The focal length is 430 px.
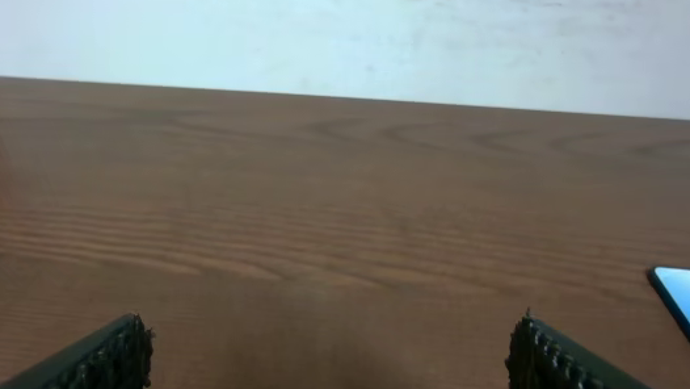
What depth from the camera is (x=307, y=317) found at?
28.8cm

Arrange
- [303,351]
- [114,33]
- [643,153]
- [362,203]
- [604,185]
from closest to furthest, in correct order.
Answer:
[303,351], [362,203], [604,185], [643,153], [114,33]

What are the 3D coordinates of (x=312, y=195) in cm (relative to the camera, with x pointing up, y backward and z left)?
(-0.1, -40.3, 3.1)

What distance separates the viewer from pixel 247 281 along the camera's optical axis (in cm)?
30.9

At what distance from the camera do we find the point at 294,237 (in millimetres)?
353

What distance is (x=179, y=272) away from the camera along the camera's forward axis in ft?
1.024

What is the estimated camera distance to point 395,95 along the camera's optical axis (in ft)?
1.949

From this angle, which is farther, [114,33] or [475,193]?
[114,33]

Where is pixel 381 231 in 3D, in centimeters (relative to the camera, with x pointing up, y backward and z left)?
(-3.2, -36.5, -3.0)

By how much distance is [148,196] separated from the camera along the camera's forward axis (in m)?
0.385

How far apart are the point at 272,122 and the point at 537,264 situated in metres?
0.332

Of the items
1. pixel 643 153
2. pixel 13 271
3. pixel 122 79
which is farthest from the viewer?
pixel 122 79

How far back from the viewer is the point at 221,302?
29.2 cm

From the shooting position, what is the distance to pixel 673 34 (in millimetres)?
543

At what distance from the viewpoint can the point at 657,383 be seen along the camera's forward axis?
0.264m

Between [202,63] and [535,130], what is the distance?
45.0cm

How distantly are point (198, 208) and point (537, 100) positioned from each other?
1.563 feet

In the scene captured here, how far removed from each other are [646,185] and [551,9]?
240 mm

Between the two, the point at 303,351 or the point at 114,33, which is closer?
the point at 303,351

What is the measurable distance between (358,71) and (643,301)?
0.409 metres

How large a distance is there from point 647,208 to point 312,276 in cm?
33.7

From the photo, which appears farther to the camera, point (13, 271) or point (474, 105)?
point (474, 105)

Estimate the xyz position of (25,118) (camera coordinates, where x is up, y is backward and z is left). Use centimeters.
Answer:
(9.0, -49.4, 38.3)
